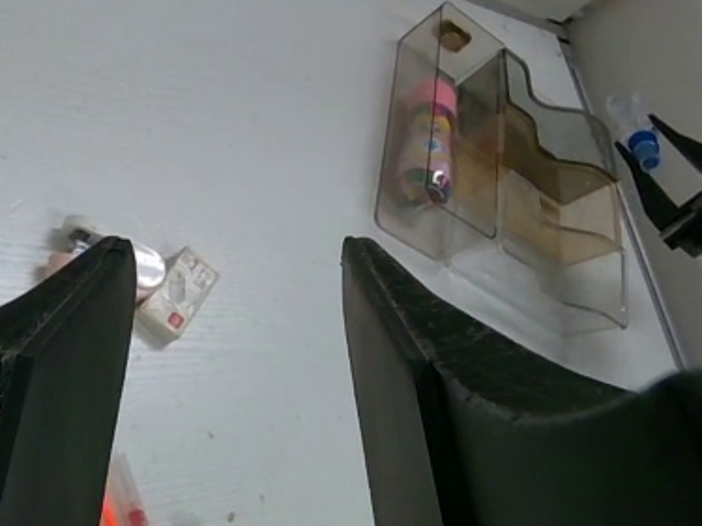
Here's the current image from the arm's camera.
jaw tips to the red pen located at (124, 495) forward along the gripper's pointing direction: 3 cm
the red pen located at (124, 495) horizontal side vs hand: Left
